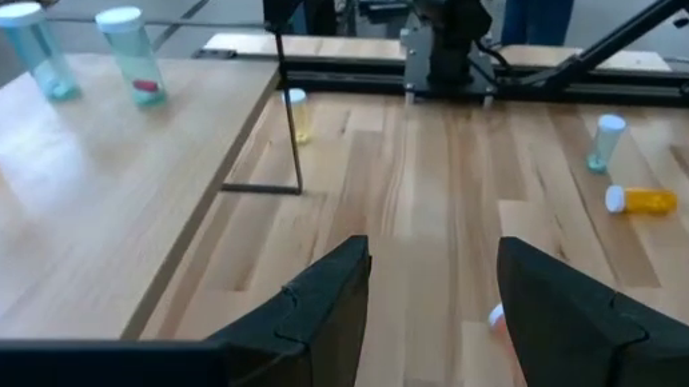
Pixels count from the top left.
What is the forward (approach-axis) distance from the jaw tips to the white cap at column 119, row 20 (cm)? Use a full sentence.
In the gripper's forward direction, the gap from the tips to the white cap at column 119, row 20 measures 18.6 centimeters.
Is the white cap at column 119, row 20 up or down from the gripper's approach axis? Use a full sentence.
To aim directly at the white cap at column 119, row 20, the end effector must shift, in its own frame, up.
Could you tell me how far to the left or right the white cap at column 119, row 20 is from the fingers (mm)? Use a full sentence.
Relative to the jaws, the side-to-side position of the white cap at column 119, row 20 is 186 millimeters to the left.
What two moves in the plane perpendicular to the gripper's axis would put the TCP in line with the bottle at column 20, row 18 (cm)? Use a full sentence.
The in-plane displacement from the gripper axis to the bottle at column 20, row 18 amounts to 25.4 centimeters to the left and 6.1 centimeters up.
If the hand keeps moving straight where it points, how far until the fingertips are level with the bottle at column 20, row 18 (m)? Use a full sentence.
The approach depth from the fingertips to the bottle at column 20, row 18 is about 0.195 meters.
